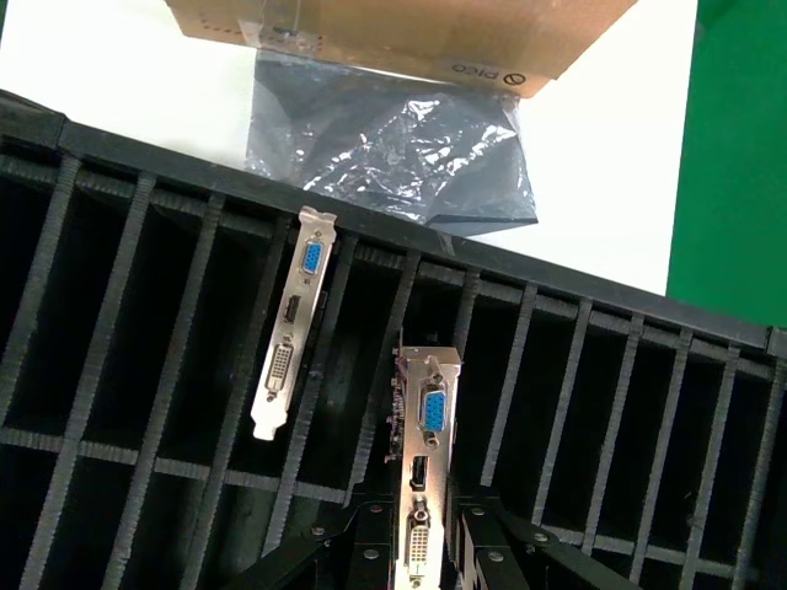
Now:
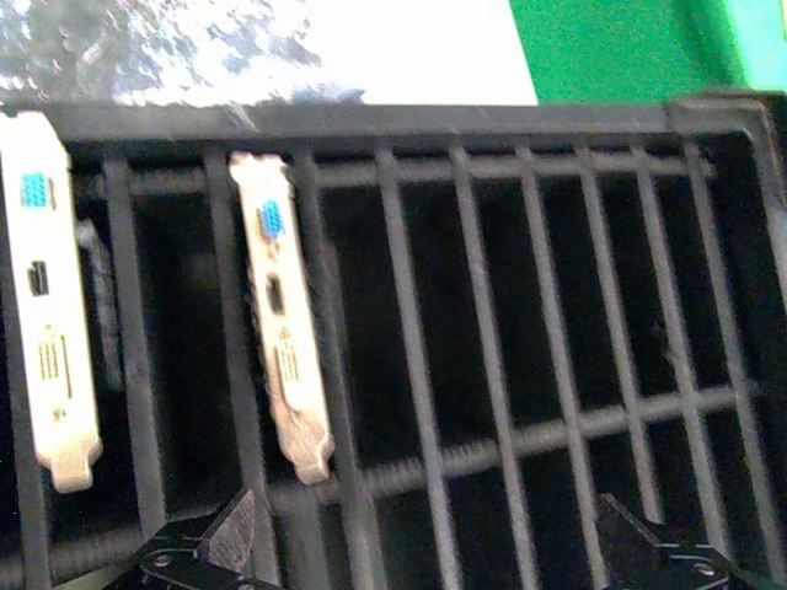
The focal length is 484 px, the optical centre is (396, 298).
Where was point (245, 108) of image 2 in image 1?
[452, 240]
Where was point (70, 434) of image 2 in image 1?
[273, 409]
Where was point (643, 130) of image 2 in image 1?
[742, 341]
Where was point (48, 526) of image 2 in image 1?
[231, 452]
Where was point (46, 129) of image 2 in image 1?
[332, 220]
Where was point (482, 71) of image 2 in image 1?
[635, 209]
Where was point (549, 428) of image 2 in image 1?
[570, 534]
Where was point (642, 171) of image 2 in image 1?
[731, 366]
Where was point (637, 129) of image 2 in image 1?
[737, 339]
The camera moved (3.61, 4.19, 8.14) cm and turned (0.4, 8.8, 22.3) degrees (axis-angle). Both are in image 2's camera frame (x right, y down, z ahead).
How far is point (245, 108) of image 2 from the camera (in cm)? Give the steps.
In image 1: (452, 240)
Lens distortion: small
Corrected for the turn = (452, 240) rotated by (-0.4, -8.8, -22.3) degrees = (354, 241)
Parallax in y = 241 - 108 = 133 px
Pixels from centre = 241 - 298 = -57 px
Depth = (focal length * move down - pixels from centre * move ahead) / parallax = (484 * 4.19 - (-57) * 8.14) / 133 = (2027.96 - (-463.98)) / 133 = 2491.94 / 133 = 18.7 cm
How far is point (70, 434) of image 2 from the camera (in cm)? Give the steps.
In image 1: (273, 409)
Lens distortion: small
Corrected for the turn = (273, 409) rotated by (-0.4, -8.8, -22.3) degrees = (247, 472)
Parallax in x = 247 - 70 = 177 px
Pixels from centre = 247 - 396 = -149 px
Depth = (focal length * move right - pixels from centre * move ahead) / parallax = (484 * 3.61 - (-149) * 8.14) / 177 = (1747.24 - (-1212.86)) / 177 = 2960.1 / 177 = 16.7 cm
